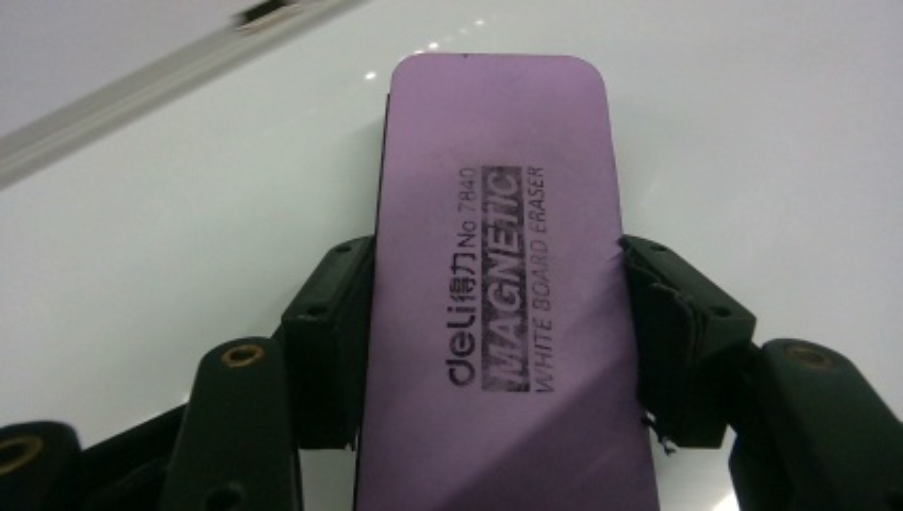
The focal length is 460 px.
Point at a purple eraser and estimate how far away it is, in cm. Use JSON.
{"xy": [503, 411], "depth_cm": 7.6}
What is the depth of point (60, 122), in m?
0.14
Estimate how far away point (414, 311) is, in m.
0.08
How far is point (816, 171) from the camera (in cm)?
13.0
